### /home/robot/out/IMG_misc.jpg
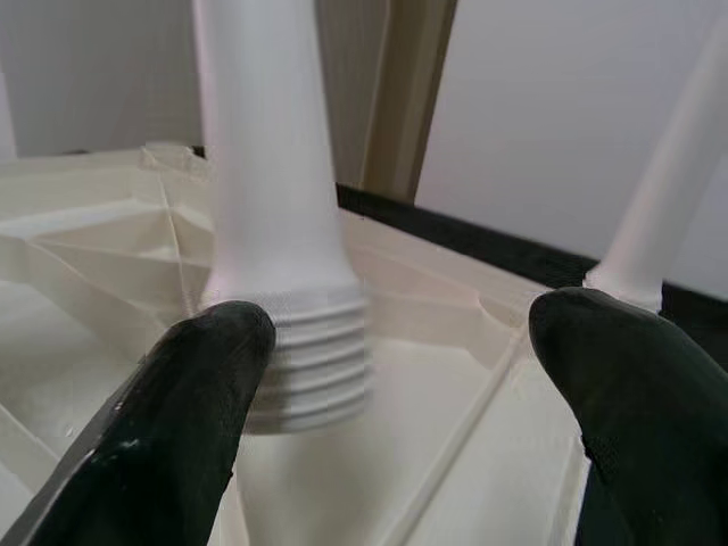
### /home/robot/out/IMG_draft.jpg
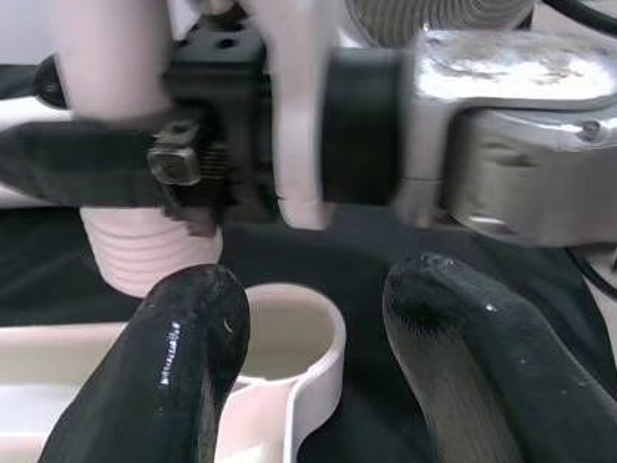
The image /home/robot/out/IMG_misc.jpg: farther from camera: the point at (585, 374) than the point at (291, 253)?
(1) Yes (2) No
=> (2) No
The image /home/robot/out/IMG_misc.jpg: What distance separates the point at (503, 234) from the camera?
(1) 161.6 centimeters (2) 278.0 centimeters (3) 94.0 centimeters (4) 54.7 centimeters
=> (4) 54.7 centimeters
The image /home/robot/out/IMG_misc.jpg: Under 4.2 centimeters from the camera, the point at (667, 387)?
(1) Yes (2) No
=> (2) No
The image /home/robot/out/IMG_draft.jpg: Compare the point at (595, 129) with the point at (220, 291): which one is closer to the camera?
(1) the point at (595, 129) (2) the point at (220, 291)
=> (2) the point at (220, 291)
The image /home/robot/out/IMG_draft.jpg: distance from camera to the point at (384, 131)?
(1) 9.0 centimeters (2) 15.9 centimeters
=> (2) 15.9 centimeters
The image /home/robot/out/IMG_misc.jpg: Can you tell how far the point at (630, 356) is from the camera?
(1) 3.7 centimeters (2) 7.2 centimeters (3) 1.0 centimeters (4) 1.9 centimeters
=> (2) 7.2 centimeters
